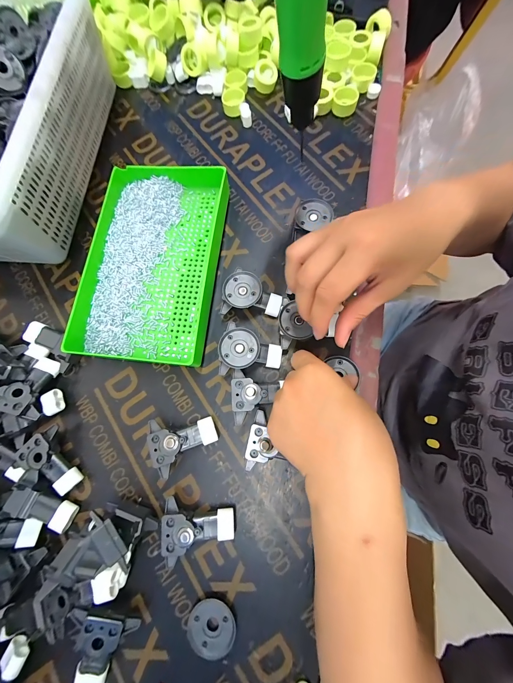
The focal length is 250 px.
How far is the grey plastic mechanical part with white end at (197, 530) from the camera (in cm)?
24.2
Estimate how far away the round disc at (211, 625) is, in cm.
22.8
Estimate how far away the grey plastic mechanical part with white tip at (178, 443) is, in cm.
26.3
